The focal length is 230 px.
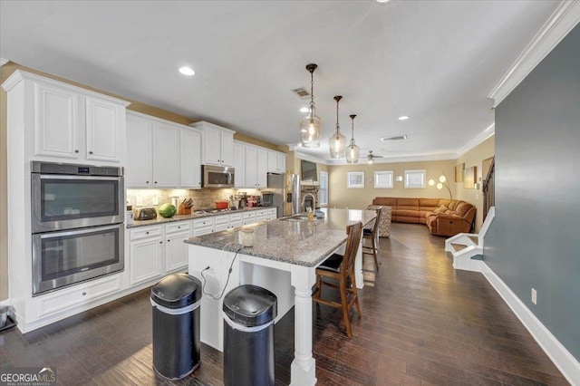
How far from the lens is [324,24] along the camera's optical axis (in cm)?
183

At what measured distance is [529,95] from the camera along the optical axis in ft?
7.53

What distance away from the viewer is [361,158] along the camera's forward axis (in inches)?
371

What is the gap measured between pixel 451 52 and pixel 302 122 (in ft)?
5.07

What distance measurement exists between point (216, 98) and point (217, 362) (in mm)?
3137

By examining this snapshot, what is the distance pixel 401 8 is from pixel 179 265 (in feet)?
12.5

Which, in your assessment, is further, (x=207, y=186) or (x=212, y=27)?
(x=207, y=186)

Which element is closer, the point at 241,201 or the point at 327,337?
the point at 327,337

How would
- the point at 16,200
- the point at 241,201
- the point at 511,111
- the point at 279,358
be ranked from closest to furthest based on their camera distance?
the point at 279,358, the point at 16,200, the point at 511,111, the point at 241,201

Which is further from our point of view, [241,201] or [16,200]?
[241,201]

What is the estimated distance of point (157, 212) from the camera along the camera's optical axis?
3.62m

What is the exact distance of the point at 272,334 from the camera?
1.51m

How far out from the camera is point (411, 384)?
5.26ft

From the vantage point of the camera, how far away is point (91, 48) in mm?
2145

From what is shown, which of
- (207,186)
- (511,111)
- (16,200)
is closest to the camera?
(16,200)

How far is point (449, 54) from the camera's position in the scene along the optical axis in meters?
2.22

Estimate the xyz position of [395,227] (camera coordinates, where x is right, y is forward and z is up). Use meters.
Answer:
(3.52, 7.75, -1.16)

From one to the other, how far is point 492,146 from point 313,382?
5.73 metres

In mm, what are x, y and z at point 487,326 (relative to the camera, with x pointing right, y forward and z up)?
(1927, 2270, -1307)

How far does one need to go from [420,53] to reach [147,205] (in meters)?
4.01

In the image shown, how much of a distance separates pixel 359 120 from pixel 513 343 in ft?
12.0

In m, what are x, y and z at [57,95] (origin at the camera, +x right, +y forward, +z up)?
(-2.30, 2.29, 0.96)

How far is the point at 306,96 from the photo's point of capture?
10.7ft
